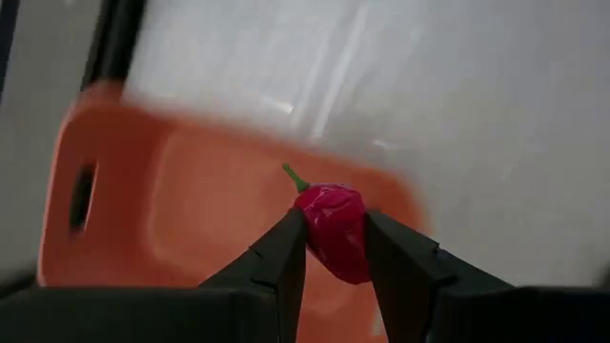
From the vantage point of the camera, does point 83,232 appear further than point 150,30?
No

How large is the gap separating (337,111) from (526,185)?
0.464 ft

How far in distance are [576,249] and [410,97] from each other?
0.518ft

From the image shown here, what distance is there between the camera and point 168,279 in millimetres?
244

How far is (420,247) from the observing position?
0.075 meters

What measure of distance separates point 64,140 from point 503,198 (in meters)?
0.278

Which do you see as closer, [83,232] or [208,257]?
[83,232]

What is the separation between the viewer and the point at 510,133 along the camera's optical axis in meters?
0.211

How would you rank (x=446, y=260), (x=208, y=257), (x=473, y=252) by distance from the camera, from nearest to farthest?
(x=446, y=260)
(x=473, y=252)
(x=208, y=257)

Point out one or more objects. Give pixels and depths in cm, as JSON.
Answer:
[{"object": "dark red pepper", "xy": [334, 229], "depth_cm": 10.4}]

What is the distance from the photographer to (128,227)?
234 mm

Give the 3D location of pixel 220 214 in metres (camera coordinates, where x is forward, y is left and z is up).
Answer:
(0.240, 0.068, -0.031)

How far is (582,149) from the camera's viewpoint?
0.206 metres

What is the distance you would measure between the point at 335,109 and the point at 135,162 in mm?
149

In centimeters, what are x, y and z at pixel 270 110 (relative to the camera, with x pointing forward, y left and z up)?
(22.9, 2.8, 4.7)

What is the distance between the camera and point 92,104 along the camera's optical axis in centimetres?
16.4

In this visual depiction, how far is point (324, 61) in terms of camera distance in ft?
0.722

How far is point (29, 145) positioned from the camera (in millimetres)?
256
